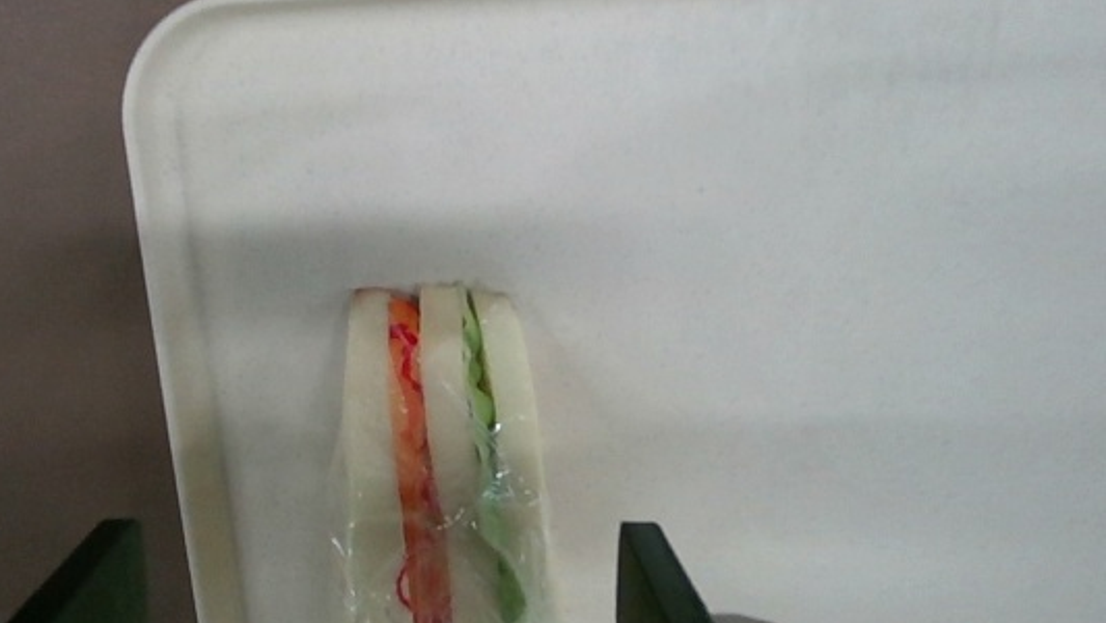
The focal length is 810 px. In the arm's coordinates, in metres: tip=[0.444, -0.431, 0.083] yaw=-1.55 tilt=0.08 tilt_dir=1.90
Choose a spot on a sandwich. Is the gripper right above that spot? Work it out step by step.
Sandwich: at (438, 513)
Going straight down, the gripper lands at: (412, 448)
Error right in the picture ≈ 0.008 m
Error up in the picture ≈ -0.014 m
Picture right, in the arm's axes = (cos(yaw), sin(yaw)) = (cos(-1.55), sin(-1.55)) = (0.021, -1.000)
Picture up, in the arm's axes = (-sin(yaw), cos(yaw)) = (1.000, 0.021)
Move = error right × picture right + error up × picture up = 0.008 × (0.021, -1.000) + (-0.014) × (1.000, 0.021) = (-0.014, -0.008) m
Goal = tip + move = (0.444, -0.431) + (-0.014, -0.008) = (0.430, -0.439) m
Length of the move = √((-0.014)² + (-0.008)²) = 0.016 m
Lined up (within 0.02 m)? 0.016 < 0.02, so yes
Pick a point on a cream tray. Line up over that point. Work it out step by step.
Cream tray: at (775, 181)
Going straight down, the gripper lands at: (412, 448)
Error right in the picture ≈ 0.098 m
Error up in the picture ≈ 0.064 m
Picture right, in the arm's axes = (cos(yaw), sin(yaw)) = (cos(-1.55), sin(-1.55)) = (0.021, -1.000)
Picture up, in the arm's axes = (-sin(yaw), cos(yaw)) = (1.000, 0.021)
Move = error right × picture right + error up × picture up = 0.098 × (0.021, -1.000) + 0.064 × (1.000, 0.021) = (0.066, -0.097) m
Goal = tip + move = (0.444, -0.431) + (0.066, -0.097) = (0.510, -0.528) m
Length of the move = √(0.066² + (-0.097)²) = 0.117 m
Lined up already (within 0.02 m)? 0.117 ≥ 0.02, so no
